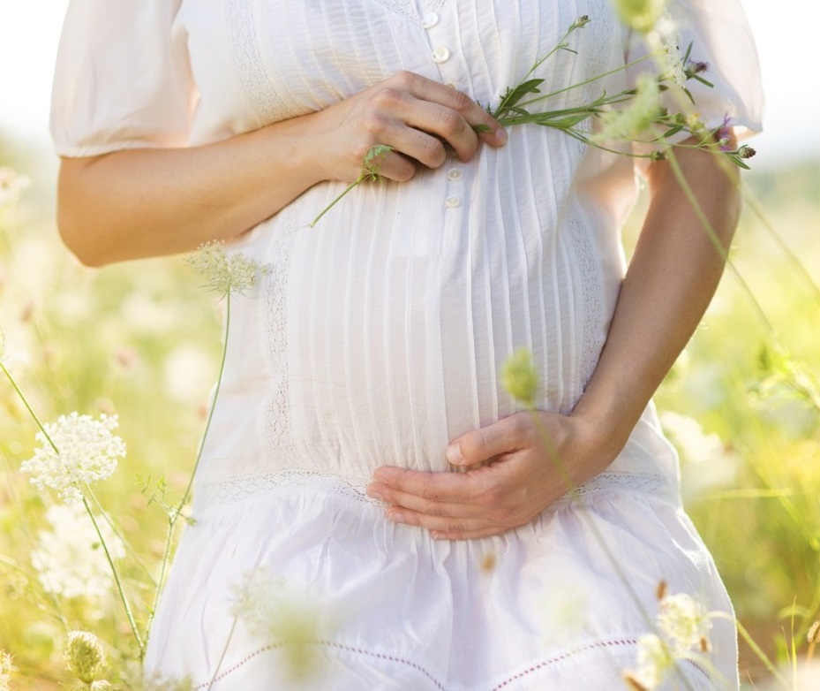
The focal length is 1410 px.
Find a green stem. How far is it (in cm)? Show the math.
Location: (191, 479)
Opposite edges: (146, 635), (228, 293)
Apparent span = sqrt((228 - 146)^2 + (635 - 293)^2) = 352 px
Physical span ≈ 26.0 cm
Distance = focal length * physical span / apparent span = 1410 * 26.0 / 352 = 104.1 cm
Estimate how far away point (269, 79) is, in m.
1.081
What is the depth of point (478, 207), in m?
1.026
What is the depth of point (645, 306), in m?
1.098
